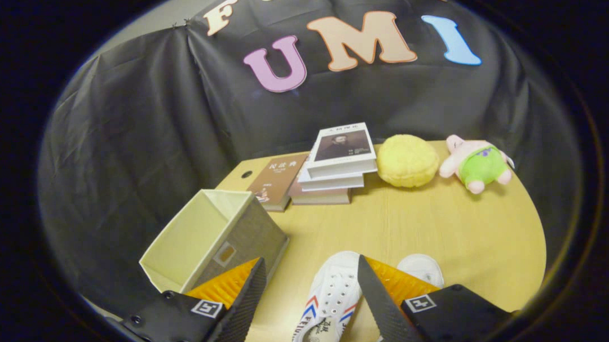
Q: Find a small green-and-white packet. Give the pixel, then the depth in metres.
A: I'd need a view that shows the small green-and-white packet, and this one doesn't.
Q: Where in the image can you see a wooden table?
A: (455, 233)
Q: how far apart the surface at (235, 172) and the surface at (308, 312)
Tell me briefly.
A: About 0.84 m apart.
